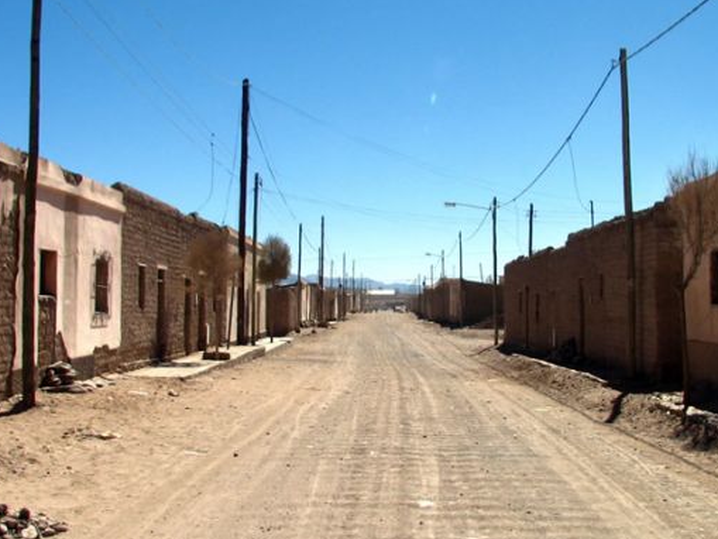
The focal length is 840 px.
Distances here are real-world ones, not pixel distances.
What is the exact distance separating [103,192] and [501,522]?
13780mm

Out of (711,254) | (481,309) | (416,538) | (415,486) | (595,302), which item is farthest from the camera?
(481,309)

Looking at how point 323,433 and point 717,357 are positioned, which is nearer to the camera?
point 323,433

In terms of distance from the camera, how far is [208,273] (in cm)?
2572

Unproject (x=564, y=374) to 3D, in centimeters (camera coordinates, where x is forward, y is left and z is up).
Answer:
(2066, -509, -261)

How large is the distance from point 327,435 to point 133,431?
283 cm

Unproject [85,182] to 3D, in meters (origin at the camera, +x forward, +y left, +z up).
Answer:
(17.04, 5.52, 1.74)

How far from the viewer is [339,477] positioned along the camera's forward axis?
8.87m

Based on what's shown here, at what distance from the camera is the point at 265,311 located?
148 ft

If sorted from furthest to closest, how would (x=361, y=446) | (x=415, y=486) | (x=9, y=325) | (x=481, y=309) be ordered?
(x=481, y=309)
(x=9, y=325)
(x=361, y=446)
(x=415, y=486)

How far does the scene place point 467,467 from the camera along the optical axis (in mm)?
9458

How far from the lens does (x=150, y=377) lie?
62.1ft

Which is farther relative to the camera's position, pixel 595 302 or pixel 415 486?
pixel 595 302

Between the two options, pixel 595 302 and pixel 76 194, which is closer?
pixel 76 194

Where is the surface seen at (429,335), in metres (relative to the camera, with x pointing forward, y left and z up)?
(52.12, -4.39, -4.10)

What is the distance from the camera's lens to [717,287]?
1591 cm

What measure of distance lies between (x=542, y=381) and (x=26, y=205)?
13.2m

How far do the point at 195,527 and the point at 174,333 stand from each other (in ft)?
61.1

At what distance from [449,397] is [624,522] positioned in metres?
10.6

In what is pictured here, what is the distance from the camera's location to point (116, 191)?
1944cm

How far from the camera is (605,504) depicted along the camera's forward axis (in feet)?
25.2

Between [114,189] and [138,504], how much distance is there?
12786 mm

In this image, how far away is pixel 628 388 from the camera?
1678 centimetres
